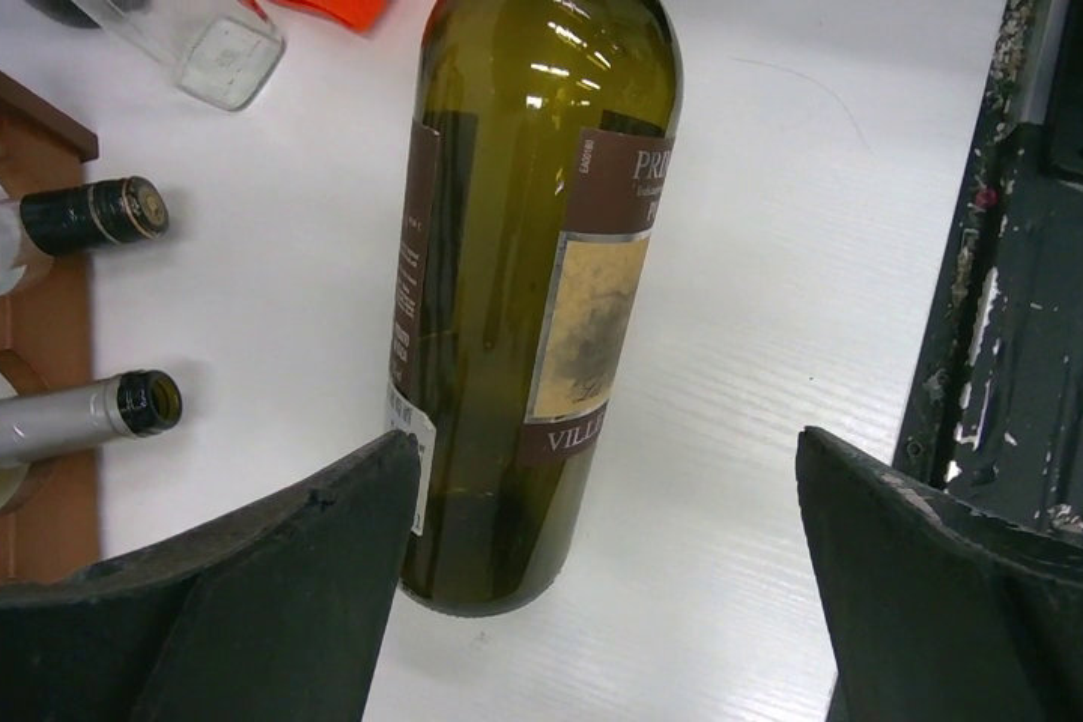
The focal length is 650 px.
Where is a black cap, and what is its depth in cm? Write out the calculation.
Pixel: (109, 211)
Edges: (88, 185), (99, 245)
Apparent size = √((99 - 88)² + (245 - 185)²) = 61 px
Real size ≈ 2.6 cm
Distance from the camera = focal length × real size / apparent size = 650 × 2.6 / 61 = 27.7 cm
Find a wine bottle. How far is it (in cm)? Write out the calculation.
Pixel: (33, 427)
Edges: (65, 389), (77, 450)
Apparent size = √((77 - 65)² + (450 - 389)²) = 62 px
Real size ≈ 2.5 cm
Distance from the camera = focal length × real size / apparent size = 650 × 2.5 / 62 = 26.2 cm
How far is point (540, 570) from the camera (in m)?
0.22
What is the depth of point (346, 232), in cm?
32.1
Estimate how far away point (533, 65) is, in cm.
15.6
